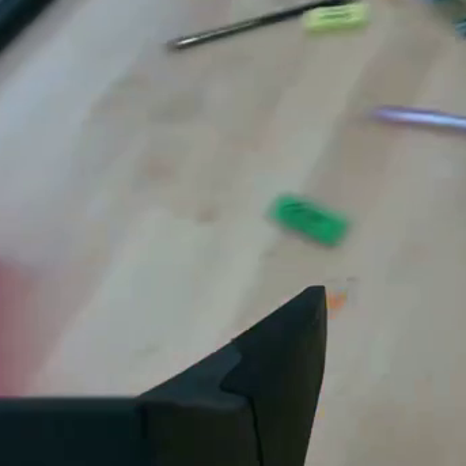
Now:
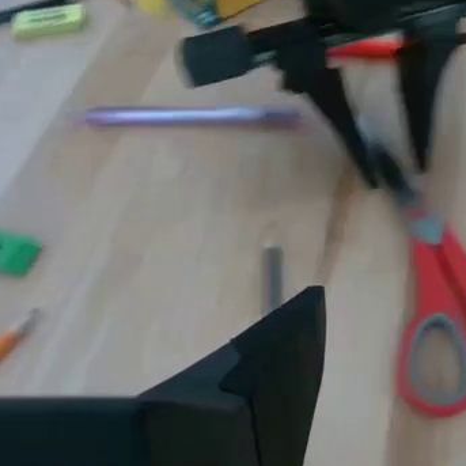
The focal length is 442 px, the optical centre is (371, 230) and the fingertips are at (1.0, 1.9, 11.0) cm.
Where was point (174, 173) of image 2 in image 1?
[449, 174]
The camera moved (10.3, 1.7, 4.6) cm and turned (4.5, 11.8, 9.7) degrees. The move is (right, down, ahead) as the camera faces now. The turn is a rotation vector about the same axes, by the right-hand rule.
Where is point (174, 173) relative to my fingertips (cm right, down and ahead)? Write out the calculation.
Match in image 1: (449, 174)
Lens distortion: small
With the camera's turn undone = (449, 174) rotated by (-4.5, -11.8, -9.7) degrees = (350, 205)
Parallax in x = 350 − 174 = 176 px
Pixels from centre = 350 − 371 = -21 px
Depth = (focal length × move right − pixels from centre × move ahead) / parallax = (442 × 10.3 − (-21) × 4.6) / 176 = (4552.6 − (-96.6)) / 176 = 4649.2 / 176 = 26.4 cm
Right of the camera = (x − centre x) × depth / focal length = (174 − 371) × 26.4 / 442 = -11.8 cm
Down from the camera = (y − centre y) × depth / focal length = (173 − 230) × 26.4 / 442 = -3.4 cm
From the fingertips = (right, down, depth) − fingertips = (-11.8, -3.4, 26.4) − (1.0, 1.9, 11.0) = (-12.8, -5.3, 15.4) cm
Would the fingertips close on that exact spot? no
